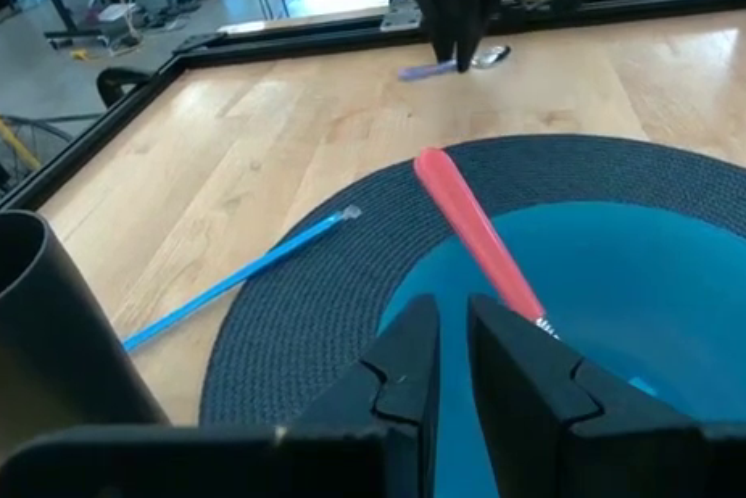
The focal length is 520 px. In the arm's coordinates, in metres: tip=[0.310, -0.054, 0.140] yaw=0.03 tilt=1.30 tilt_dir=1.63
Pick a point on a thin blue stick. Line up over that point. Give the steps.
Thin blue stick: pixel (353, 215)
Going straight down, the gripper lands: below the image
Offset right in the image ≈ -0.058 m
Offset up in the image ≈ 0.235 m
Image right, in the arm's axes = (cos(yaw), sin(yaw)) = (cos(0.03), sin(0.03)) = (1.000, 0.030)
Image up, in the arm's axes = (-sin(yaw), cos(yaw)) = (-0.030, 1.000)
Move = offset right × image right + offset up × image up = -0.058 × (1.000, 0.030) + 0.235 × (-0.030, 1.000) = (-0.065, 0.233) m
Target = tip + move = (0.310, -0.054) + (-0.065, 0.233) = (0.245, 0.179) m
Length of the move = √((-0.065)² + 0.233²) = 0.242 m
Lined up already (within 0.02 m)? 0.242 ≥ 0.02, so no
